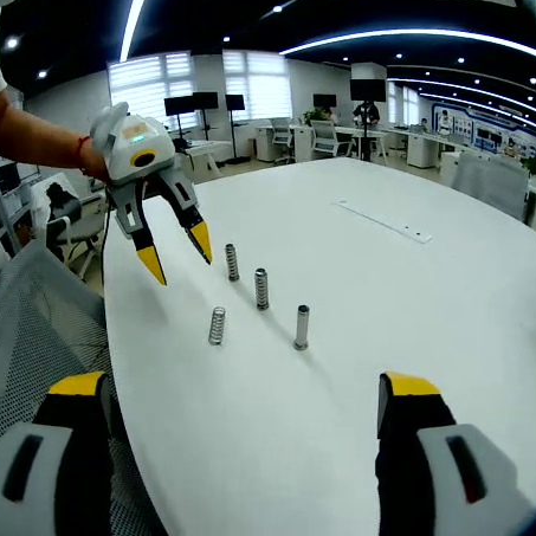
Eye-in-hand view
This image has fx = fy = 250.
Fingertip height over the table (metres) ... 0.112
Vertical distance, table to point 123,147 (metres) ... 0.227
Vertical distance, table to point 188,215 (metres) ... 0.131
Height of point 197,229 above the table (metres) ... 0.113
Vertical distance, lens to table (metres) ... 0.232
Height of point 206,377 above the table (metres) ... 0.000
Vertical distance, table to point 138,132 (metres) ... 0.238
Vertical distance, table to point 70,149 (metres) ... 0.247
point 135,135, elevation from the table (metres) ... 0.236
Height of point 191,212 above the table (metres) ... 0.133
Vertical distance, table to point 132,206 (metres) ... 0.157
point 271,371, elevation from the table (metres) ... 0.000
